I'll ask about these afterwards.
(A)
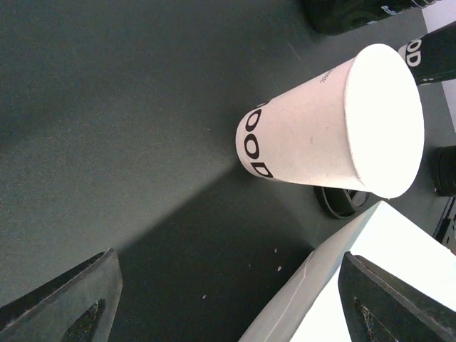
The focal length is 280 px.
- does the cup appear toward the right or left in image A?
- right
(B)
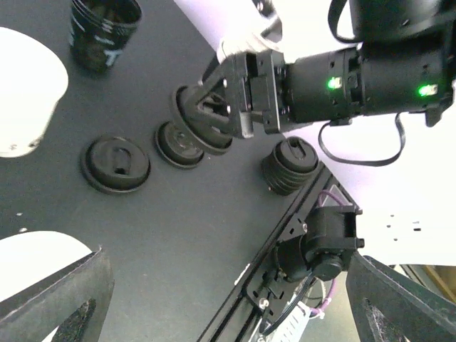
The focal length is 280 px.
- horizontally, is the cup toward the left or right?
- left
